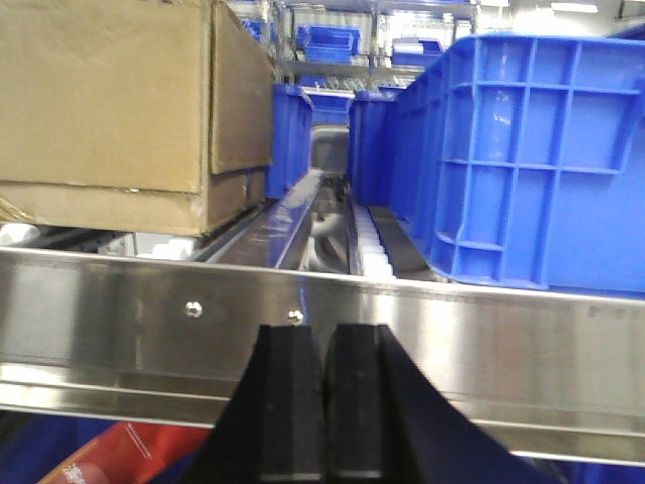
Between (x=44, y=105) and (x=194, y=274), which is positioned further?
(x=44, y=105)

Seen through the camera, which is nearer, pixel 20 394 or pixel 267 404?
pixel 267 404

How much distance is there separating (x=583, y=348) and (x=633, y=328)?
1.10 inches

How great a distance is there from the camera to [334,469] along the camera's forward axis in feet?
0.239

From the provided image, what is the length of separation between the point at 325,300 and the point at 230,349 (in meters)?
0.063

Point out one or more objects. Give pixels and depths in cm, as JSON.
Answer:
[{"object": "big blue bin", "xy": [524, 160], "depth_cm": 32.1}, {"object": "rail", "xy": [505, 334], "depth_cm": 27.1}]

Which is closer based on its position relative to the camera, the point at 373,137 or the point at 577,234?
the point at 577,234

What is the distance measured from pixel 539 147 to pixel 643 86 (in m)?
0.066

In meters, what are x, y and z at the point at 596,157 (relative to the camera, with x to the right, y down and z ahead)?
(0.172, -0.044, 0.315)

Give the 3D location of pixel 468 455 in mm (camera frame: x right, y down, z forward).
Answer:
(20, 31, 68)

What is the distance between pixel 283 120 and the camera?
746mm

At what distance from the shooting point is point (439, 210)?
0.373 m

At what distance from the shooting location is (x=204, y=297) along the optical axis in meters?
0.279

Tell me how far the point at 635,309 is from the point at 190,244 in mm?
323

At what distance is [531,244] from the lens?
332 mm

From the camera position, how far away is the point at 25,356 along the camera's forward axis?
0.295 meters

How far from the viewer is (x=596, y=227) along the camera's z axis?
327mm

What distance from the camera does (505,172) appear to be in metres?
0.325
